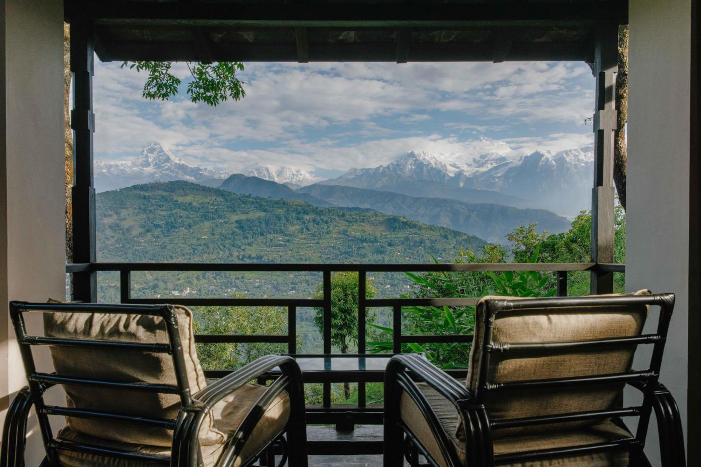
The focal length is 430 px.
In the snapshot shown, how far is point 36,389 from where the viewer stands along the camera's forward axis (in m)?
1.43

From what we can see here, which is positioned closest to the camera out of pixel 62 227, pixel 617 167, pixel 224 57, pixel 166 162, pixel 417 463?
pixel 417 463

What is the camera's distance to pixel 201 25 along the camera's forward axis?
2.81 meters

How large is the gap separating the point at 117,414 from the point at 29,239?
1.26 m

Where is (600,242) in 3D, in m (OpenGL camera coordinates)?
(1.65, -0.06, -2.81)

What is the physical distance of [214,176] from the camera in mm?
13516

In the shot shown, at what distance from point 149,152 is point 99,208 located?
3.81 m

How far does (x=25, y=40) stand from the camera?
6.94 ft

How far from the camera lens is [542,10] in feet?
8.95

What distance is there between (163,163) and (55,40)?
1162cm

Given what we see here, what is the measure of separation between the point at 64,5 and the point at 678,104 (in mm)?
3471

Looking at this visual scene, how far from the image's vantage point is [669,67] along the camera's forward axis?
188 centimetres

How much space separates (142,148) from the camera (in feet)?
43.4

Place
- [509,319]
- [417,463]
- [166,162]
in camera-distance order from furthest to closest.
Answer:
1. [166,162]
2. [417,463]
3. [509,319]

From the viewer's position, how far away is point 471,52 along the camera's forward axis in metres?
3.23

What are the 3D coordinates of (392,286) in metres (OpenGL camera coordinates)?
(0.82, -1.05, -8.45)

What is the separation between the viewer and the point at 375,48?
3.21 m

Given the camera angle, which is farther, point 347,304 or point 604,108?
point 347,304

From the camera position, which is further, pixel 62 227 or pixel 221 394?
pixel 62 227

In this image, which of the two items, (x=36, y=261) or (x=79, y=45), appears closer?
(x=36, y=261)

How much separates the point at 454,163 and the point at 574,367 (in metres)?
14.8

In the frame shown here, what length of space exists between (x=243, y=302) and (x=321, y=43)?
1.99 metres

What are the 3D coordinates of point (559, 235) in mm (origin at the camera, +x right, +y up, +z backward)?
(3431, -40, -7023)
